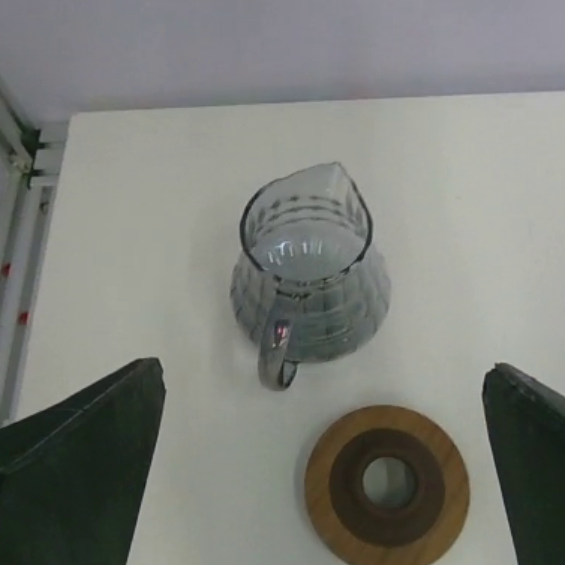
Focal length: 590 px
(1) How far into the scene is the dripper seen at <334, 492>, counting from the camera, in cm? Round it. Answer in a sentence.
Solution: The range from the camera to the dripper seen at <334, 492> is 34 centimeters.
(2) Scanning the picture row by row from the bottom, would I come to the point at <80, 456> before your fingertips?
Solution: Yes.
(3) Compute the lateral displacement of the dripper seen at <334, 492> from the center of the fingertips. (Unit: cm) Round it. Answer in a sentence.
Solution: The lateral offset of the dripper seen at <334, 492> from the gripper fingertips is 1 centimeter to the right.
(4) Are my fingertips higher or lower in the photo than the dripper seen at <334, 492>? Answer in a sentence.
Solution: The fingertips are higher in the photo.
